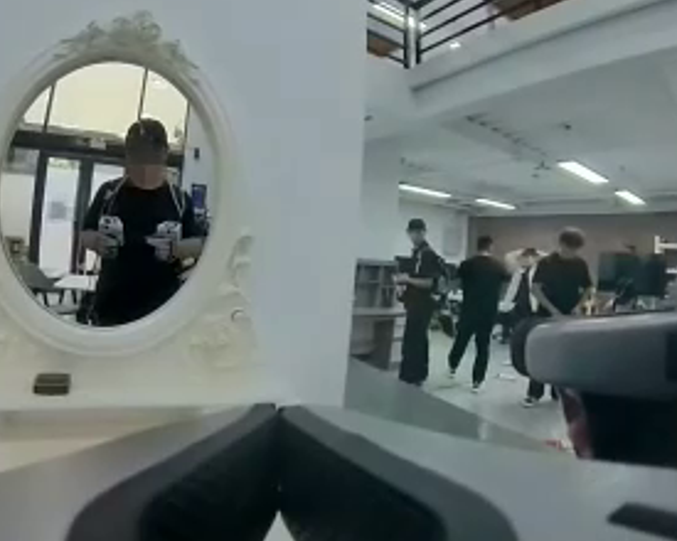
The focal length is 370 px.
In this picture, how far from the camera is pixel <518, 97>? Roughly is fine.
258cm
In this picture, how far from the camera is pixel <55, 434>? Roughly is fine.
55cm
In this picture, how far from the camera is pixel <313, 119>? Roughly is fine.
90cm
